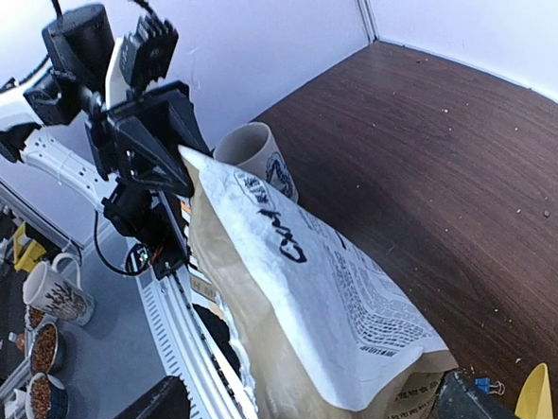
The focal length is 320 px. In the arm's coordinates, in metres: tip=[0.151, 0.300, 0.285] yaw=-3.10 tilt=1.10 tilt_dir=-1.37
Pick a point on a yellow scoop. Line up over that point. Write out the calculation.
Yellow scoop: pixel (534, 404)
Where the gripper would land: (322, 399)
Error right in the picture ≈ 0.150 m
Error up in the picture ≈ -0.015 m
Picture right, in the arm's axes = (cos(yaw), sin(yaw)) = (cos(-3.10), sin(-3.10)) = (-0.999, -0.042)
Picture up, in the arm's axes = (-sin(yaw), cos(yaw)) = (0.042, -0.999)
Move = error right × picture right + error up × picture up = 0.150 × (-0.999, -0.042) + (-0.015) × (0.042, -0.999) = (-0.150, 0.009) m
Target = tip + move = (0.151, 0.300) + (-0.150, 0.009) = (0.001, 0.309) m
Distance to move = √((-0.150)² + 0.009²) = 0.150 m
Lined up already (within 0.02 m)? 0.150 ≥ 0.02, so no
